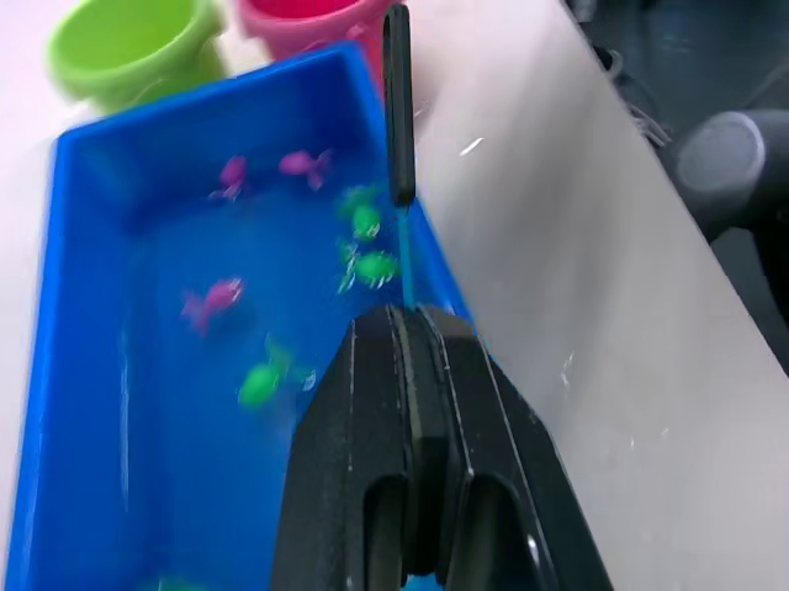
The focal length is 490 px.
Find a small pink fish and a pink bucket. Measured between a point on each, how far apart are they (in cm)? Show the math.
Small pink fish: at (226, 292), depth ≈ 28.7 cm
Pink bucket: at (294, 27), depth ≈ 29.8 cm
Gap in the image plane ≈ 16.9 cm
Depth gap = 29.8 − 28.7 = 1.1 cm
Total distance = √(gap in the image plane² + depth gap²) = √(16.9² + 1.1²) = 16.9 cm
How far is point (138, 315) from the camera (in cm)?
28.3
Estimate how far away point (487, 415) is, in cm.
6.2
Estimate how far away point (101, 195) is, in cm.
29.7
